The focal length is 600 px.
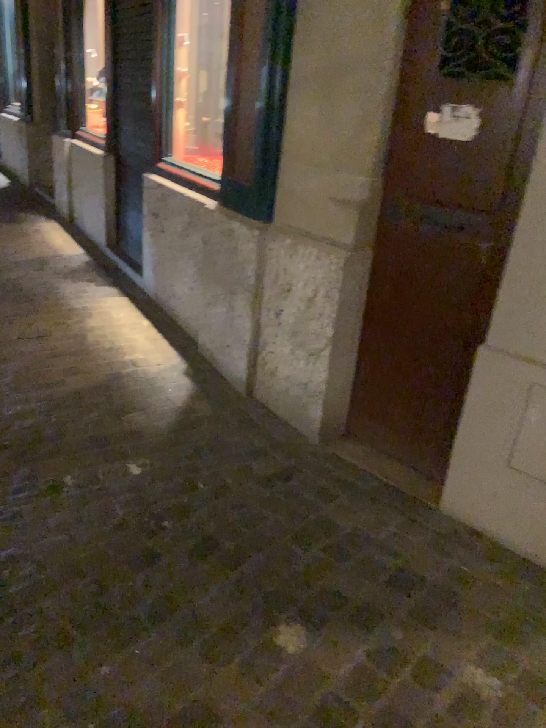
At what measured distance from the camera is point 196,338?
3.21m

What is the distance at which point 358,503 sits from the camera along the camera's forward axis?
212cm

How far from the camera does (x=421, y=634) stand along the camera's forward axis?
1.61 m

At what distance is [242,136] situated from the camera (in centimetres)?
260

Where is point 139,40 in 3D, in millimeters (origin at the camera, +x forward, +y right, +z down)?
(3770, -827, -1973)

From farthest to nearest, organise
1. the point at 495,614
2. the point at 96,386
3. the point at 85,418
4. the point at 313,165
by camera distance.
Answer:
the point at 96,386 → the point at 85,418 → the point at 313,165 → the point at 495,614

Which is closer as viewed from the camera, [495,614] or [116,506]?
[495,614]

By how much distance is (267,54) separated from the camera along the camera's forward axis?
7.70ft

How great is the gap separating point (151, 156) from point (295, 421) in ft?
6.96

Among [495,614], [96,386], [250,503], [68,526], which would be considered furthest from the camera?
[96,386]

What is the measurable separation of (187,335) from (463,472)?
178 cm

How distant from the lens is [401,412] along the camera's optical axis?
2.32 m

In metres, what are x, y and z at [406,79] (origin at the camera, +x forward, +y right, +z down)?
(2.01, 0.45, -0.92)

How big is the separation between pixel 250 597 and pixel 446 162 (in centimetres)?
147

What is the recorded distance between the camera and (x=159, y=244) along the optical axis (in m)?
3.69

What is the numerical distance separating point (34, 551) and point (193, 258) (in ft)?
5.81

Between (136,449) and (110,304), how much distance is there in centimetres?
167

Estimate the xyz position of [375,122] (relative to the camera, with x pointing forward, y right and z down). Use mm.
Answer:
(2049, 351, -793)

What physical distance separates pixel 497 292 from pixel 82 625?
4.88 feet

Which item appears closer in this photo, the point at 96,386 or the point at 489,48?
the point at 489,48

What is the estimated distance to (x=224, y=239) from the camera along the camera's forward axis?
2.77 meters

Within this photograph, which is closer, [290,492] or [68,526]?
[68,526]

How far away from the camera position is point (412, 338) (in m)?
2.21
